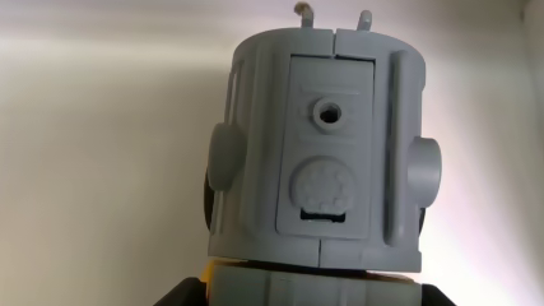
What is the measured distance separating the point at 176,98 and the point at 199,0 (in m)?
0.055

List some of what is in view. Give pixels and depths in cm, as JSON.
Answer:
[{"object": "grey plastic toy", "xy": [321, 143], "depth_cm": 8.4}]

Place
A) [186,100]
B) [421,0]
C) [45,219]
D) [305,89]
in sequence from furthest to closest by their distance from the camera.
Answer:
[421,0]
[186,100]
[45,219]
[305,89]

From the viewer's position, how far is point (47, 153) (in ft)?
0.562

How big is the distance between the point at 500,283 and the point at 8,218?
190 millimetres

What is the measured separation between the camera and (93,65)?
0.621 feet

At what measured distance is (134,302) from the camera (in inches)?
5.83

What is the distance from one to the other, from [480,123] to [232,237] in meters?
0.142

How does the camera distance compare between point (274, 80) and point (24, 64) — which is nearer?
point (274, 80)

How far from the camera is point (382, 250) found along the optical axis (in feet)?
0.259

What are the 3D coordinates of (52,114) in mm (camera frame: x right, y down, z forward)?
(-92, -16, 179)

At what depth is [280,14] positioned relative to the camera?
0.666 feet

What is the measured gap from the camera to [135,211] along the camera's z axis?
6.37 inches

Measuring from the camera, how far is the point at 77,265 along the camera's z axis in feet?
0.501

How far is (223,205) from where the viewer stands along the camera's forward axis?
8.9 centimetres

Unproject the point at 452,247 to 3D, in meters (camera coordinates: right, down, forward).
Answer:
(0.071, 0.037, 0.157)

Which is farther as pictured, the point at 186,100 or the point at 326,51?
the point at 186,100

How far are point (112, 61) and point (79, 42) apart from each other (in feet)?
0.063
